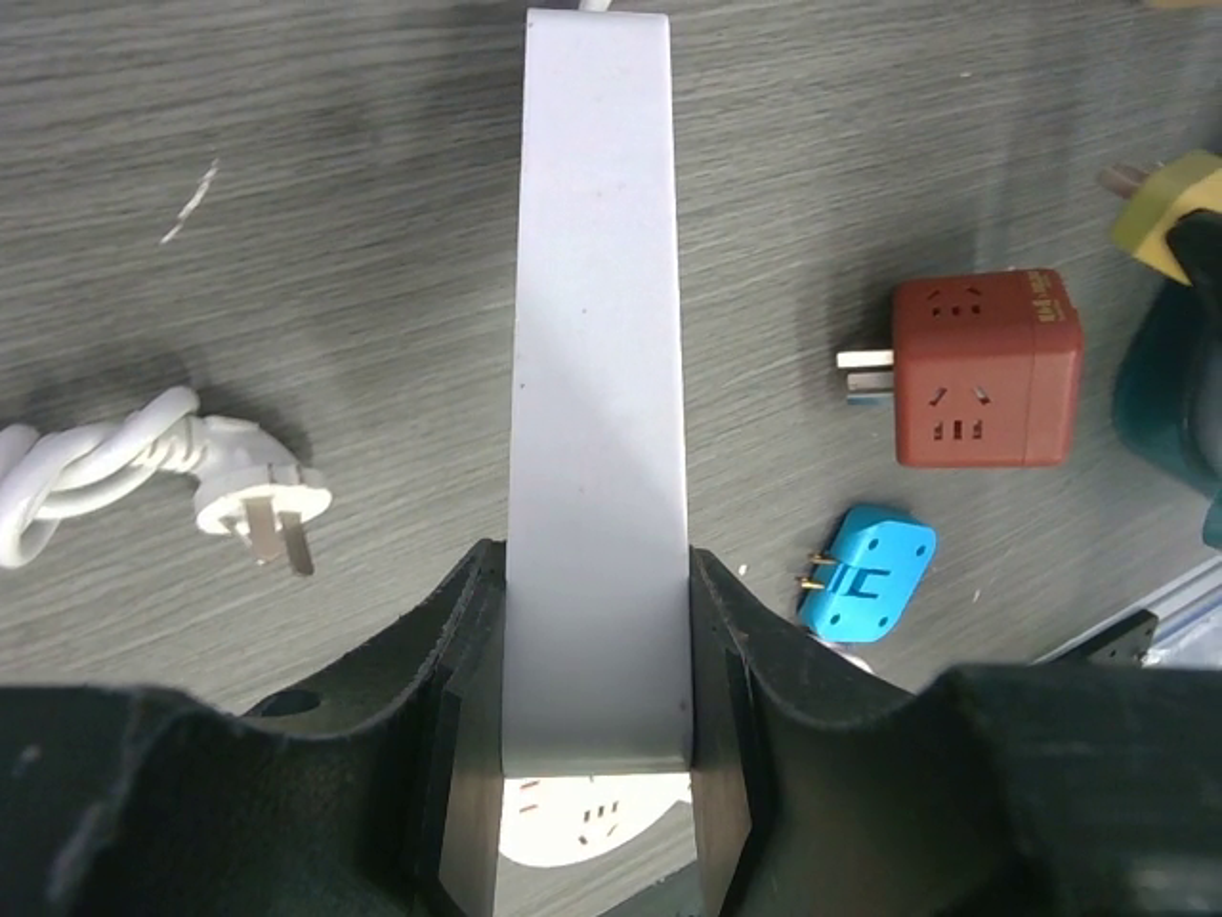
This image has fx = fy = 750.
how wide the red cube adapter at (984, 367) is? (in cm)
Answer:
8.5
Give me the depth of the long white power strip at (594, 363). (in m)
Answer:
0.137
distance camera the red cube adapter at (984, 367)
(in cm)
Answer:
24.7
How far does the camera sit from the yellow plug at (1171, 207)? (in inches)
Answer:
9.6
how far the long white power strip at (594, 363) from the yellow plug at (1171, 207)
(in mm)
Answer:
226
